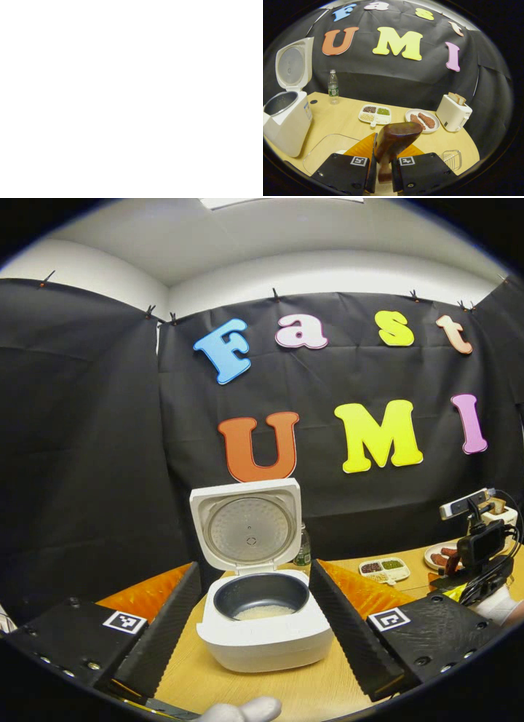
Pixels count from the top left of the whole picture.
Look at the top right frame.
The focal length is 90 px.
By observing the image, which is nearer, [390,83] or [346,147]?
[346,147]

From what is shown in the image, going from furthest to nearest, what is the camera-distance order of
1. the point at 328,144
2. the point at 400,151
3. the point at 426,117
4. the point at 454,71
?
the point at 454,71 > the point at 426,117 > the point at 328,144 > the point at 400,151

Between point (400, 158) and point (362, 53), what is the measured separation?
0.641 metres

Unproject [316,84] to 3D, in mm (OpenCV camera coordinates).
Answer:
(-616, -131, 494)

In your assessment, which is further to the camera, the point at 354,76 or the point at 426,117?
the point at 354,76

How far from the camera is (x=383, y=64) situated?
56.1 cm

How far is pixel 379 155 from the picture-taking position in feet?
0.228

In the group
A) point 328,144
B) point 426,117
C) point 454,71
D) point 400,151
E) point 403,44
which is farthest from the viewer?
point 454,71

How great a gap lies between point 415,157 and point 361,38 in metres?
0.717

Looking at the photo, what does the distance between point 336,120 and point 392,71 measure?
491 mm

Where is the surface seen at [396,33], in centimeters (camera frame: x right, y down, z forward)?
(4.7, -54.7, 49.2)

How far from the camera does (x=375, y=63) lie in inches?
21.59

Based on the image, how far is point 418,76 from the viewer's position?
0.620 m

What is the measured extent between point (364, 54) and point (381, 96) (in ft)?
1.208

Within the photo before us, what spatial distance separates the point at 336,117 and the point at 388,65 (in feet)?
1.592

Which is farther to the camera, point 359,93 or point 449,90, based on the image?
point 449,90

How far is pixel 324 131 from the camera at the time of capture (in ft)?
0.807

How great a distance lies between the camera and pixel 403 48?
54.2cm

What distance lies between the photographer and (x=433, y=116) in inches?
18.46

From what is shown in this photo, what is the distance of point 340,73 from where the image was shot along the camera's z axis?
0.518 metres

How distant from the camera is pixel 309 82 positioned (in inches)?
18.35

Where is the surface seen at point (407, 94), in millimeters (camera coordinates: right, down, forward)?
(107, -27, 659)

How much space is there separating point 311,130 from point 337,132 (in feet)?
0.427
